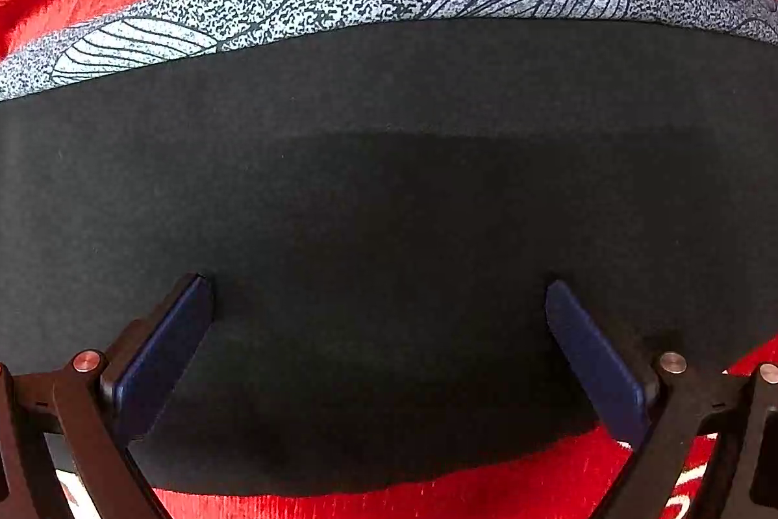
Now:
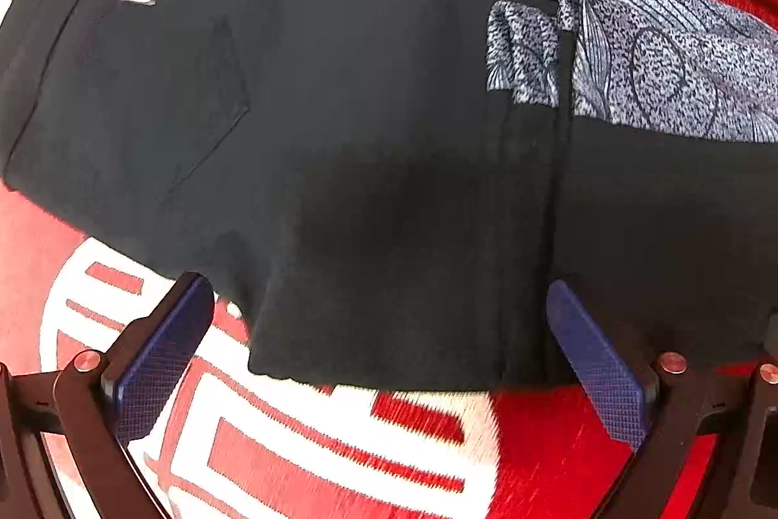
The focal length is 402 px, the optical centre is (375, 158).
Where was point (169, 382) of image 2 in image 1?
on the gripper
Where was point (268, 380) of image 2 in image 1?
out of view
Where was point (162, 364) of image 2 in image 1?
on the gripper
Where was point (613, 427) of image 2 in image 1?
on the gripper
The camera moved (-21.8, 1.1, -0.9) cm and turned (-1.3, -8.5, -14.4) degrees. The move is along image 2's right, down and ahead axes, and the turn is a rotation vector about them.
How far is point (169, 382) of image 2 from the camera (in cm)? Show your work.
Match in image 1: it moves with the camera, so can't triangulate
Depth: about 7.8 cm
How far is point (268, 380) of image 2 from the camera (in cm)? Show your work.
Match in image 1: out of view, so can't triangulate
Depth: about 17.1 cm
